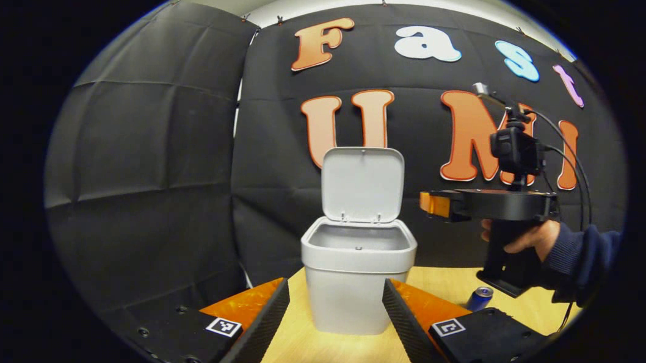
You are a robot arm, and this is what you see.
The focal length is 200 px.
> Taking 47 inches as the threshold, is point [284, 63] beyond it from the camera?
No.
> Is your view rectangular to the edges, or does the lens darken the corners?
The lens darkens the corners.
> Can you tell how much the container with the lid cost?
No, I can't tell its price from a photo.
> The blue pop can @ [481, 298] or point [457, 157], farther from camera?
Point [457, 157].
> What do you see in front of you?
I see an open light grey bin on a wooden table between my gripper's jaws, with a hand holding another gripper device on the right and colourful letters on a black backdrop behind.
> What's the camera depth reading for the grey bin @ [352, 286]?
14 inches.
